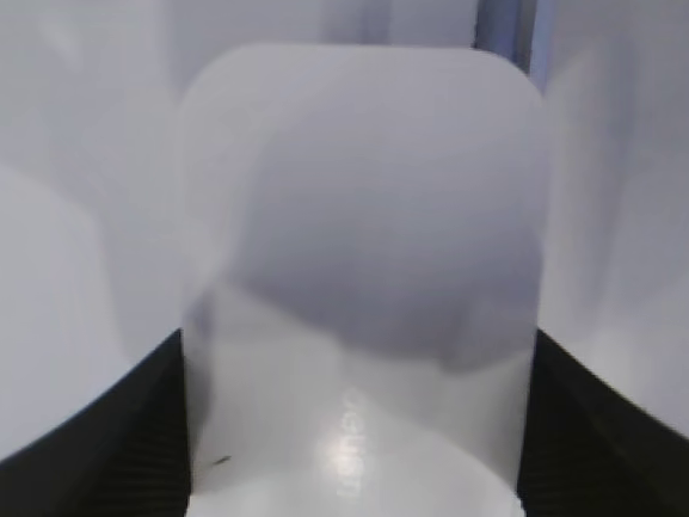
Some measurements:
**For the spot at column 444, row 355 and the spot at column 139, row 84, whose distance to the camera is larger?**
spot at column 139, row 84

**So how far is the spot at column 139, row 84 from the spot at column 106, row 183 (centimetres)?**
2.7

**Depth comparison between the spot at column 365, row 291 and the spot at column 106, row 183: which is farther?**
spot at column 106, row 183

